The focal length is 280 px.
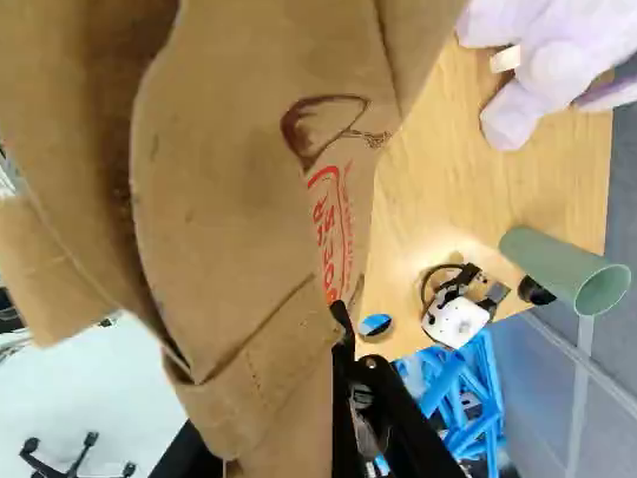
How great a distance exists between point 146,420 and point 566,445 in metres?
2.09

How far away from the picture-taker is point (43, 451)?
5.127ft

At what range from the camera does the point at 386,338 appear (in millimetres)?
612

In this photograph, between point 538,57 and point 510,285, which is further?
point 510,285

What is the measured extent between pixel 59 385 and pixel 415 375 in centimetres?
197.2

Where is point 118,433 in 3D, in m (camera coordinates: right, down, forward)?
(-1.185, 1.155, 1.584)

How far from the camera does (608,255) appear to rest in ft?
2.07

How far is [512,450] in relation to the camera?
184.3 cm

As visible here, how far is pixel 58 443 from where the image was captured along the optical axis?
5.087 feet

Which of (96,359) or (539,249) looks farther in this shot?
(96,359)

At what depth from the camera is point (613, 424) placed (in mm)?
826

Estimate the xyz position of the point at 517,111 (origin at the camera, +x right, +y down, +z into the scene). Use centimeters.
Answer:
(27.2, -17.4, 39.4)

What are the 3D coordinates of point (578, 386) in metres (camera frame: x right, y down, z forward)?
(0.867, 0.493, 0.931)

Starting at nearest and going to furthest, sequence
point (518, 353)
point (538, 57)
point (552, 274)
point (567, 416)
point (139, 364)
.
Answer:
point (538, 57), point (552, 274), point (567, 416), point (518, 353), point (139, 364)

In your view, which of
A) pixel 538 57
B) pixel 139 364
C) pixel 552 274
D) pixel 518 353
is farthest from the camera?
pixel 139 364

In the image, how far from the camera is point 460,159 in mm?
471

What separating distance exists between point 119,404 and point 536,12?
7.038 feet

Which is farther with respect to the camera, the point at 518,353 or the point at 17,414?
the point at 17,414

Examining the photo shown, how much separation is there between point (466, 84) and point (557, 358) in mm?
1045

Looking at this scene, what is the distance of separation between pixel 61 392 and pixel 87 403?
0.460 ft

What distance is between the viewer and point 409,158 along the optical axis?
459 millimetres

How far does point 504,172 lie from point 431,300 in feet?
0.89

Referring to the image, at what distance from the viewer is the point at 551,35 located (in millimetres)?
327
